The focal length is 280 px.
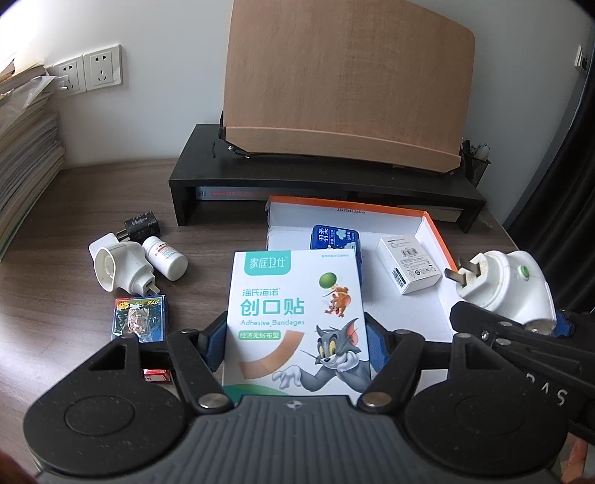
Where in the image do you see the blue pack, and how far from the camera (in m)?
(337,238), 0.327 m

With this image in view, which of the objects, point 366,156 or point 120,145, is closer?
point 366,156

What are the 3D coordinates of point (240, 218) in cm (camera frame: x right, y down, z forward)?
(-7.9, -5.1, 38.4)

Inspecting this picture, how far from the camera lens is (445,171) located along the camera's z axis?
1.316 feet

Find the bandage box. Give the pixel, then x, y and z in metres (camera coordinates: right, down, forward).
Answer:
(298, 320), at (0.001, 0.031, 0.127)

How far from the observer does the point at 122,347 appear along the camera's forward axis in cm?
7.8

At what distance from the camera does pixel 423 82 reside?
332 mm

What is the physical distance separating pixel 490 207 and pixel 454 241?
449 mm

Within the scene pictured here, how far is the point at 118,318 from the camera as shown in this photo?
0.233 meters

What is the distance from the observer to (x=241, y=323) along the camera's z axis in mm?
128

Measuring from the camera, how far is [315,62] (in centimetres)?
30.7

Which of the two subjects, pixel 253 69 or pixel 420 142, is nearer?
pixel 253 69

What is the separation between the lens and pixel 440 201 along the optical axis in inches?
16.07

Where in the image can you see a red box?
(156, 374)

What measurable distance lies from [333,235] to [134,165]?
0.418 m

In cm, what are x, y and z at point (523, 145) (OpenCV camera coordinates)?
(63.5, -30.5, 53.4)

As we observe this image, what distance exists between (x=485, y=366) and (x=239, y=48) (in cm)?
39.7

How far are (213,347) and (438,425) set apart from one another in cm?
8.8

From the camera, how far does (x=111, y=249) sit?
0.793ft

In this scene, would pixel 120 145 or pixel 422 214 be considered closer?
pixel 422 214
